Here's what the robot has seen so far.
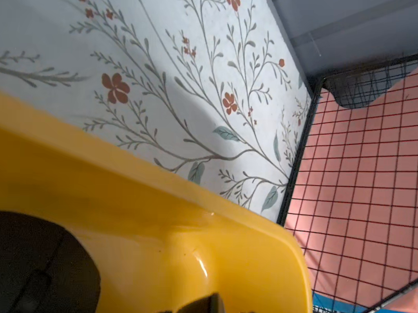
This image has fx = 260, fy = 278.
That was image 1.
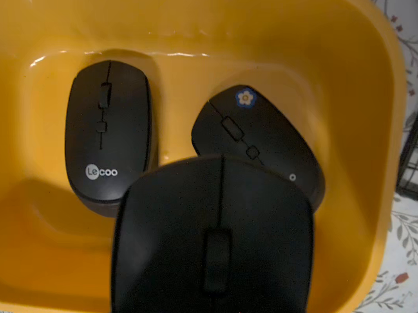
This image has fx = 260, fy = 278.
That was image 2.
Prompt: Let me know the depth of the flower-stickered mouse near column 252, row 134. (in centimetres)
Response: Approximately 16.2 centimeters.

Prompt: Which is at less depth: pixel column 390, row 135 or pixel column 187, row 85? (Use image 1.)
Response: Pixel column 187, row 85.

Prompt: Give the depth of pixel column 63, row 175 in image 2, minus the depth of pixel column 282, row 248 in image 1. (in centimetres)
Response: 7.7 centimeters.

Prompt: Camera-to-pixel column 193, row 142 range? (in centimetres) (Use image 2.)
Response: Approximately 16.9 centimeters.

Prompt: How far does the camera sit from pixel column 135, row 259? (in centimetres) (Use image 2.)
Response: Approximately 6.8 centimeters.

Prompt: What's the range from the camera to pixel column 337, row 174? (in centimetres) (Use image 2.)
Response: Approximately 16.5 centimeters.

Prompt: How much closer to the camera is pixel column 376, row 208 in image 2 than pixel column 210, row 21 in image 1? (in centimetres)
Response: 6.1 centimeters.

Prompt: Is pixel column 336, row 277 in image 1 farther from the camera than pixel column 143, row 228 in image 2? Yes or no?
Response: Yes.

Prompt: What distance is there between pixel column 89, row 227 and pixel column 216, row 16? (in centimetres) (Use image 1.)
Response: Approximately 15.7 centimeters.

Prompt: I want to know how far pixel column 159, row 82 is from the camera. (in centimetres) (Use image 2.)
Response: Approximately 19.0 centimeters.

